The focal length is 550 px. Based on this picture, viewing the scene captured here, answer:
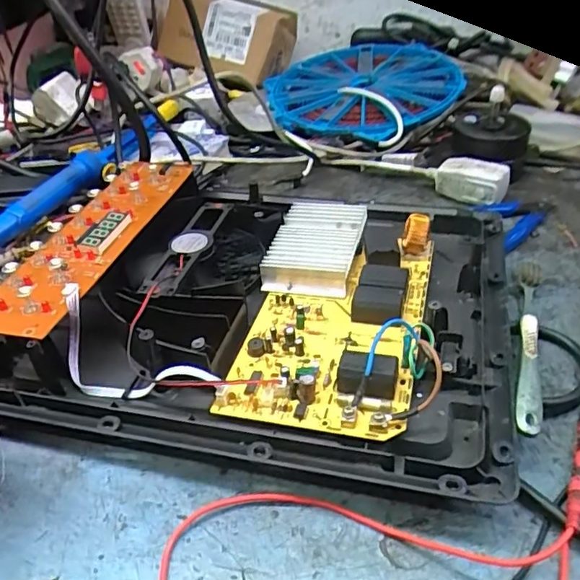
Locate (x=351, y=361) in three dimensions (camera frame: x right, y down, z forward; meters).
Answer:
(0.039, 0.045, 0.349)

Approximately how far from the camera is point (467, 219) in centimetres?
51.4

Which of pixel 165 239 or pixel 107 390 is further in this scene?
pixel 165 239

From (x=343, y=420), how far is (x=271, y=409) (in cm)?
4.7

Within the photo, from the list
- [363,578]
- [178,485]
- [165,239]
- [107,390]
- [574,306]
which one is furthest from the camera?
[165,239]

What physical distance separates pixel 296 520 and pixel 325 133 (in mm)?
470

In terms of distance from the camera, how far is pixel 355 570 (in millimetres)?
292

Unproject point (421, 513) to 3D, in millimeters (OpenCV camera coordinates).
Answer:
(75, 127, 314)

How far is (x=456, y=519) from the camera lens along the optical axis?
309 mm

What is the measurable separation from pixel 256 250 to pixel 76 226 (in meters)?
0.16

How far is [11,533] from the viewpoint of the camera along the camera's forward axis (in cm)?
32.2

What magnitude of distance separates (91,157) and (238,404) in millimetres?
405

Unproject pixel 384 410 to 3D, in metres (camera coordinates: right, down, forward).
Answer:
(0.057, 0.072, 0.333)

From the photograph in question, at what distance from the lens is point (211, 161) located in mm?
634

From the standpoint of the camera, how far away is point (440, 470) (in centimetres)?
30.2

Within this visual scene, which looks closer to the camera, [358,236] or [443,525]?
[443,525]

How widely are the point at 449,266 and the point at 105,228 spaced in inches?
11.44

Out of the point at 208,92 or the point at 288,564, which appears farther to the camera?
the point at 208,92

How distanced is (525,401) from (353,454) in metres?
0.11

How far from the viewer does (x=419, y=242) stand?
456mm

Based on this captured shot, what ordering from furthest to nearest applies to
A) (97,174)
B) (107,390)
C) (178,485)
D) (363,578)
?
1. (97,174)
2. (107,390)
3. (178,485)
4. (363,578)

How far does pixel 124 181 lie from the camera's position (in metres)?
0.53

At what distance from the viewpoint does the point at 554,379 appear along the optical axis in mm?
381
